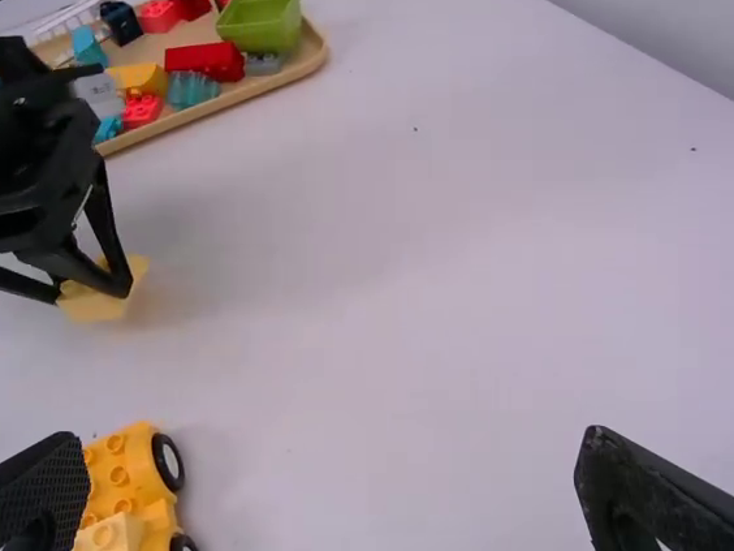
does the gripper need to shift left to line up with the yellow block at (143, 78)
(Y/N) Y
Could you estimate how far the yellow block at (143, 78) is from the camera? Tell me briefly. Roughly 44.4 centimetres from the viewpoint.
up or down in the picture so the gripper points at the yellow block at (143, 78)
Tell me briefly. Direction: up.
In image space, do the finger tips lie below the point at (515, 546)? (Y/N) N.
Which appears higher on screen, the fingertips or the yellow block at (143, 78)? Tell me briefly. In the picture, the yellow block at (143, 78) appears higher than the fingertips.
